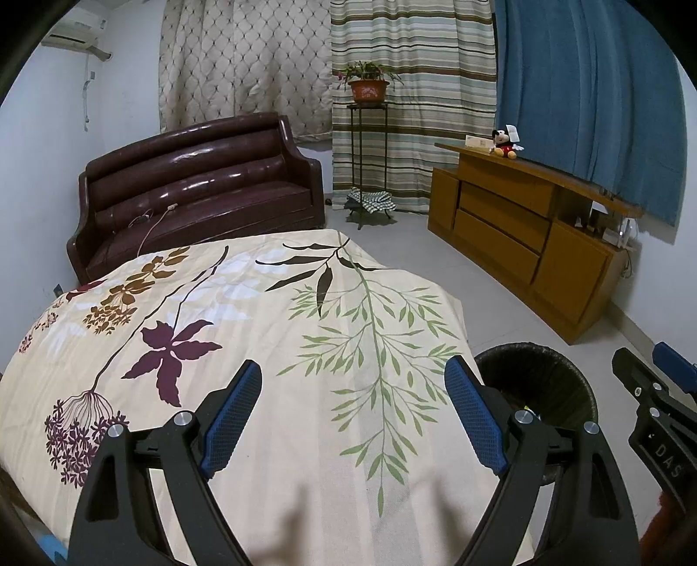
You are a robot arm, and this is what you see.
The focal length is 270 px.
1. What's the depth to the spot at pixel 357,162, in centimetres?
205.8
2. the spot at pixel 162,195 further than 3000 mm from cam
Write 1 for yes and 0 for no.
0
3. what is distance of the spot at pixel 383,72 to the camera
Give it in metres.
1.452
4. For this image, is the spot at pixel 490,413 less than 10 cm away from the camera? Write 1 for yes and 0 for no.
1
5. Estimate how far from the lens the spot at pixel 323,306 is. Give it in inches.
12.4
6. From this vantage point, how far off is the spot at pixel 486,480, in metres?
0.142
